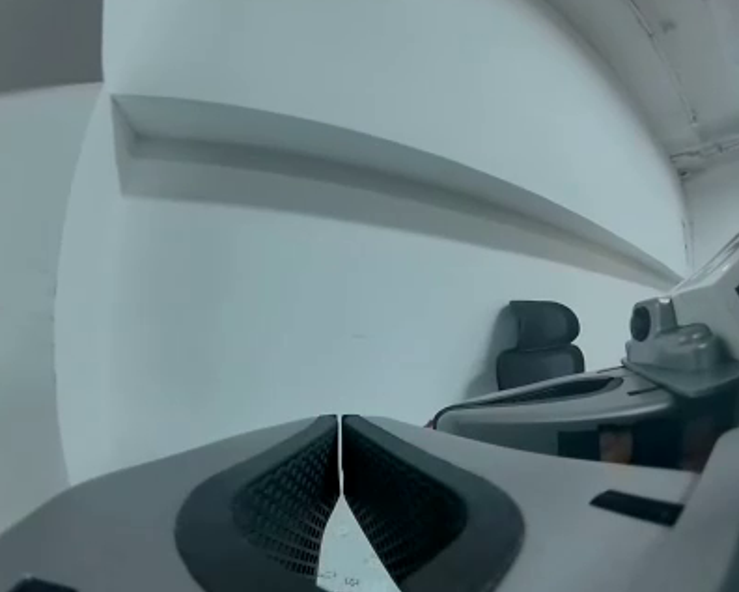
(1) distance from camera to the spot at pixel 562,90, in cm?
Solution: 96.4 centimeters
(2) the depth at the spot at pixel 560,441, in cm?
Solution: 9.4 centimeters
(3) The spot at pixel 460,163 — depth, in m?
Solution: 0.650 meters
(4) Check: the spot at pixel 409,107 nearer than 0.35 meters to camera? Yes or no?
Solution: No
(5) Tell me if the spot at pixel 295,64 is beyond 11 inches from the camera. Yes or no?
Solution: Yes
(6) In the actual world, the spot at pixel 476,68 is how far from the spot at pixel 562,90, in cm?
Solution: 64.5 centimeters
